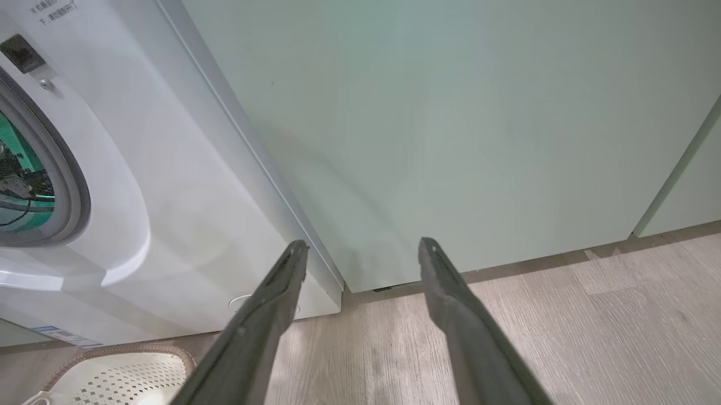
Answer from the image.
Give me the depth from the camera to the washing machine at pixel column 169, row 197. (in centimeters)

The washing machine at pixel column 169, row 197 appears at a camera distance of 26.0 cm.

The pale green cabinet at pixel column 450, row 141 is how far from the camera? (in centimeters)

The pale green cabinet at pixel column 450, row 141 appears at a camera distance of 24.3 cm.

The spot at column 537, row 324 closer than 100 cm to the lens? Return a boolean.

true

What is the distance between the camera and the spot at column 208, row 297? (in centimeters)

In camera coordinates, the spot at column 208, row 297 has a depth of 40.7 cm.

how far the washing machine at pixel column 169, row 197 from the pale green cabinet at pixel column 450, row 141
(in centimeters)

The pale green cabinet at pixel column 450, row 141 lies at a distance from the washing machine at pixel column 169, row 197 of about 26.8 cm.

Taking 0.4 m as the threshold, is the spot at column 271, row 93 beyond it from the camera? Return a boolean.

false

